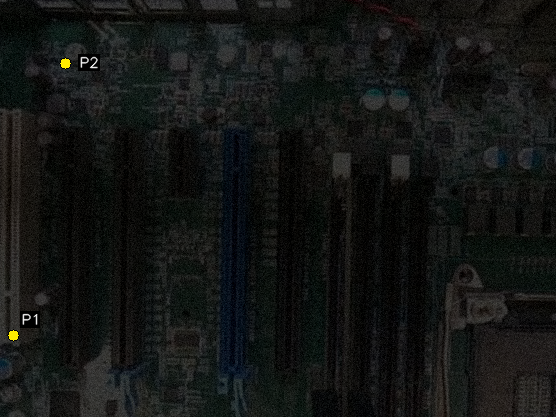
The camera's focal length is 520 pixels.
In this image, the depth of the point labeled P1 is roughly 19 cm.
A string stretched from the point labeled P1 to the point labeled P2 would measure 10 cm.
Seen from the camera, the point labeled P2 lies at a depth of 21 cm.
